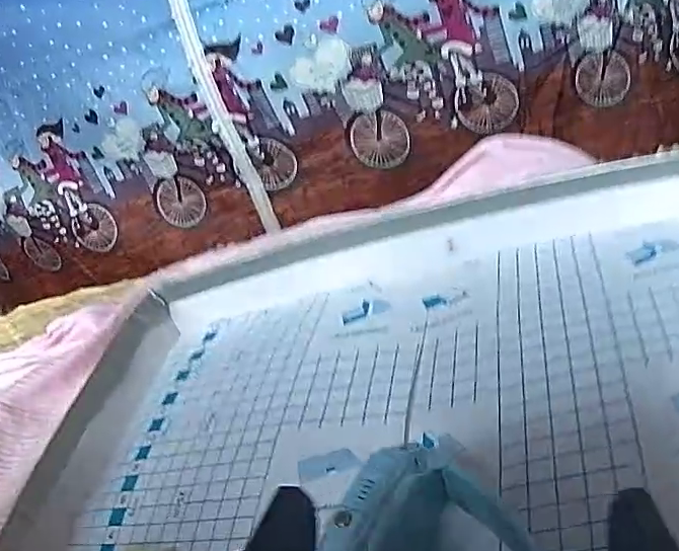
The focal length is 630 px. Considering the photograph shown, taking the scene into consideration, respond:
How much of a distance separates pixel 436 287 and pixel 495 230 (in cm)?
4.4

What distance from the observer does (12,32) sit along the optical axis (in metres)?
0.953

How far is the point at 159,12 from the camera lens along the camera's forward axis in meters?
0.896

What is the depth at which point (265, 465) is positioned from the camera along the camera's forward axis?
0.830ft

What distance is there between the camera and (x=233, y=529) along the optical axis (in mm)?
231

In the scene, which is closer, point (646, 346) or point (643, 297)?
point (646, 346)

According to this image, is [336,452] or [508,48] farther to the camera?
[508,48]

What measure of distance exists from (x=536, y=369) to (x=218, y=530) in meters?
0.144

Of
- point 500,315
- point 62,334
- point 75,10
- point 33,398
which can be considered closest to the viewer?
point 500,315

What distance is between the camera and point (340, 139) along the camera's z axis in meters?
0.957

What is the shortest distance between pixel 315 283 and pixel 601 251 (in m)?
0.159

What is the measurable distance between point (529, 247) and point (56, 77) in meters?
0.960

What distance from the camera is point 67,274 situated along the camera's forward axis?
1.180 meters

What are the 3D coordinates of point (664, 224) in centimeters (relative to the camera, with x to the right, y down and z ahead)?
(16.0, -2.9, 28.0)

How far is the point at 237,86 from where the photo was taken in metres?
0.935

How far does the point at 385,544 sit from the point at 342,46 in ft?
2.713

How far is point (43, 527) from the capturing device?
263mm

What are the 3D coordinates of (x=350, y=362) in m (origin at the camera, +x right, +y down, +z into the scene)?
(0.005, 0.040, 0.290)

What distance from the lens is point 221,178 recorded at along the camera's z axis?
103.0 cm

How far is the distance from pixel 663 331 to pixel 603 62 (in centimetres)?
76.1

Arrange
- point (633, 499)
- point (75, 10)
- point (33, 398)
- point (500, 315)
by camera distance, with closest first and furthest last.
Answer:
point (633, 499), point (500, 315), point (33, 398), point (75, 10)

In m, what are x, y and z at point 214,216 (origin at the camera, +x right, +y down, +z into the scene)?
(-0.219, -0.104, 1.071)

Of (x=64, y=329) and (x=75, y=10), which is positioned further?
(x=75, y=10)
